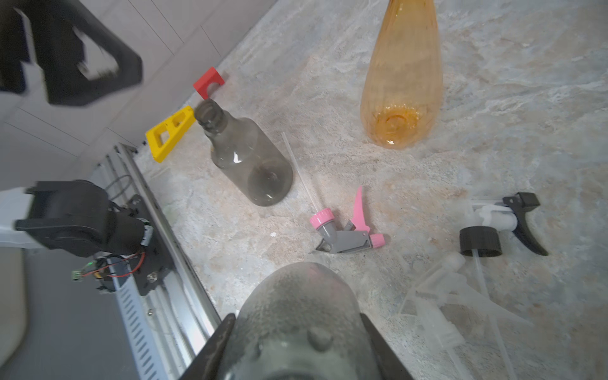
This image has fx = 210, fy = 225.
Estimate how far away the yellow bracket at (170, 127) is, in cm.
45.6
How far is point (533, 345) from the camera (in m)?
0.19
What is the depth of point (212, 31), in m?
0.55
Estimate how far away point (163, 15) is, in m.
0.48
